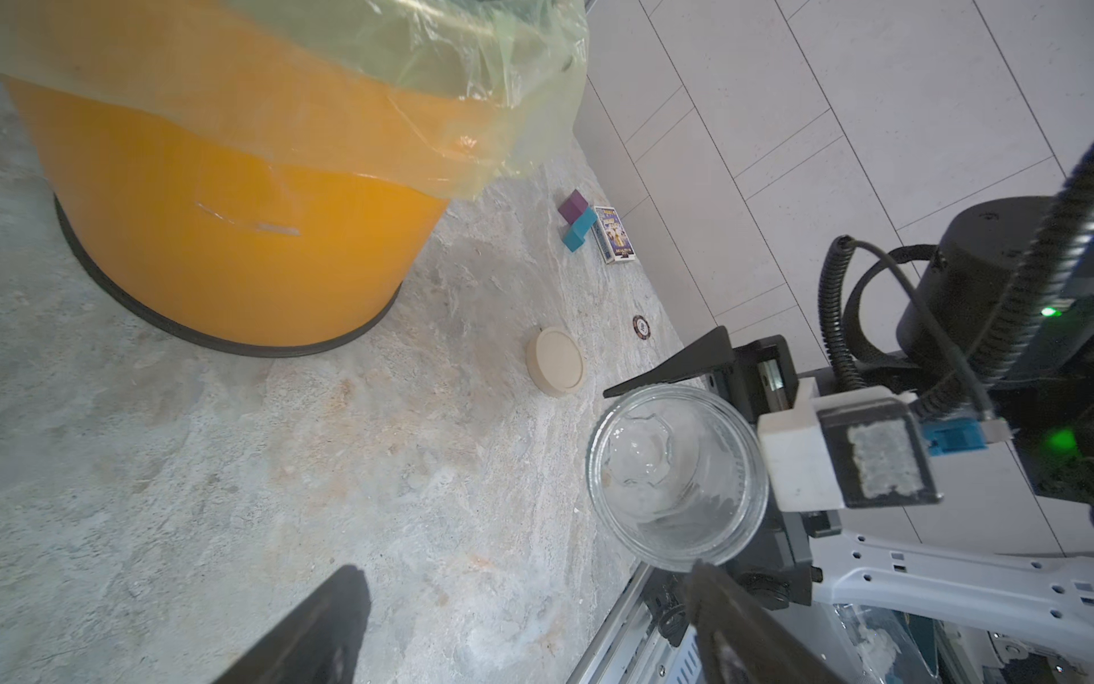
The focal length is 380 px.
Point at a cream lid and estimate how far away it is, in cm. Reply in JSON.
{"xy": [554, 369], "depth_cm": 45.1}
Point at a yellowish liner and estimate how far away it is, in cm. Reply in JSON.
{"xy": [414, 70], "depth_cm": 12.6}
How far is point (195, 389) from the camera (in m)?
0.26
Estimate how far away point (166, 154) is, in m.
0.14
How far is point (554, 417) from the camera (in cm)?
44.7
